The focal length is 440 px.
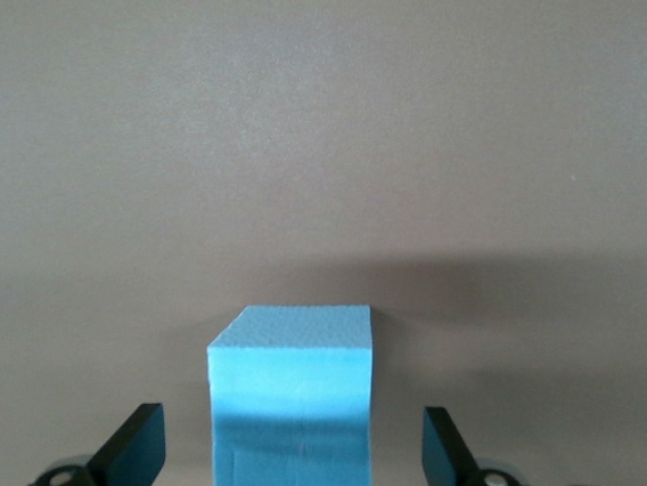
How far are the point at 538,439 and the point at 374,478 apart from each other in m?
0.08

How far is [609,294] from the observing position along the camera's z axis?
0.655ft

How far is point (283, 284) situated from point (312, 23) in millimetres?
119

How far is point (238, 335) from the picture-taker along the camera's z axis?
16.2 centimetres

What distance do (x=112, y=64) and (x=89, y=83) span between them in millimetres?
14

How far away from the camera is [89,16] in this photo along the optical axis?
0.672ft

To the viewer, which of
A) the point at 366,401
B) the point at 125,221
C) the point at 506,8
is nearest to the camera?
the point at 366,401

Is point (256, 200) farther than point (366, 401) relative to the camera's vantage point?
Yes

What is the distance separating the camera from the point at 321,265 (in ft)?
0.68

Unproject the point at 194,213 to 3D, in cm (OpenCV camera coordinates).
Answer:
(-6.1, -1.4, 21.0)

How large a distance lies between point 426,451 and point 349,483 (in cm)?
2.9

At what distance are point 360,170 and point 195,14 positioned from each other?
103 mm

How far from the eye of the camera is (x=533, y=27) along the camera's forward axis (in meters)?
0.19

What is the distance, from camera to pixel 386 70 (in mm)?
197

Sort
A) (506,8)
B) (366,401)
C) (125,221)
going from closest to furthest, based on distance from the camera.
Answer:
(366,401)
(506,8)
(125,221)

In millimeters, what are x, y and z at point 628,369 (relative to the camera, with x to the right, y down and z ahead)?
(143, 59, 202)

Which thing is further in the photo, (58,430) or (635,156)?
(58,430)

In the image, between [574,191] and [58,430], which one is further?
[58,430]

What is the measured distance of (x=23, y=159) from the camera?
0.702 feet

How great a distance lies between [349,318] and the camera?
0.18m

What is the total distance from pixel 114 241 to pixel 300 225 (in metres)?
0.09

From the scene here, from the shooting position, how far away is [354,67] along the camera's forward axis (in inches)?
7.81

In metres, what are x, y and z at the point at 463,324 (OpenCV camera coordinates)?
(0.066, 0.038, 0.206)
